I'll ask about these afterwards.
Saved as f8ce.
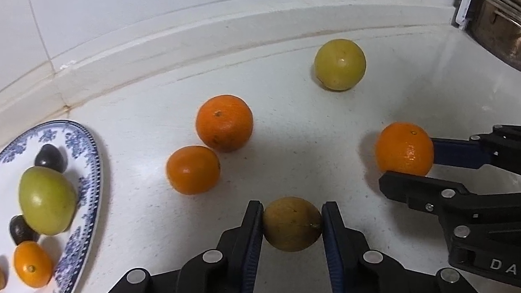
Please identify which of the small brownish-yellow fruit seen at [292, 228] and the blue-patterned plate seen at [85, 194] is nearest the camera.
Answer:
the small brownish-yellow fruit
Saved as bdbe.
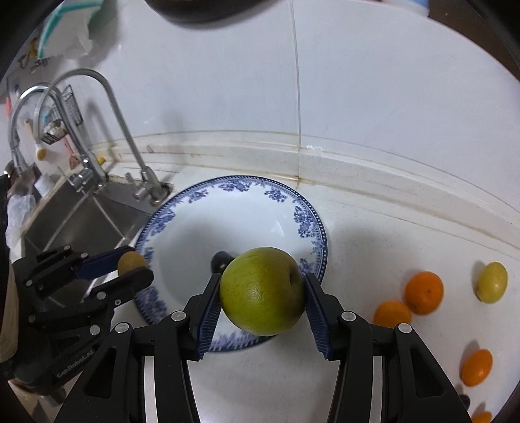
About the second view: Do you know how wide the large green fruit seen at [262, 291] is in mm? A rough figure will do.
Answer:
46 millimetres
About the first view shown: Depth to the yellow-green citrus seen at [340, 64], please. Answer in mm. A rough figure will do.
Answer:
217 millimetres
